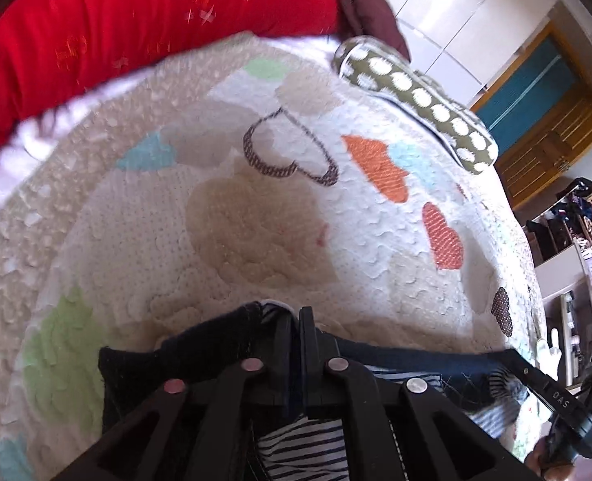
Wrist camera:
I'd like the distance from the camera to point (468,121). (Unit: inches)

Approx. 15.3 in

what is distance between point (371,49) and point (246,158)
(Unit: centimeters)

Approx. 37.9 cm

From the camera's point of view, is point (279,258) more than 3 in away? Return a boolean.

True

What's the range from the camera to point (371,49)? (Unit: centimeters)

Approx. 36.1 cm

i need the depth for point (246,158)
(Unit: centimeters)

Approx. 21.2 cm

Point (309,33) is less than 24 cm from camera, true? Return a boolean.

False

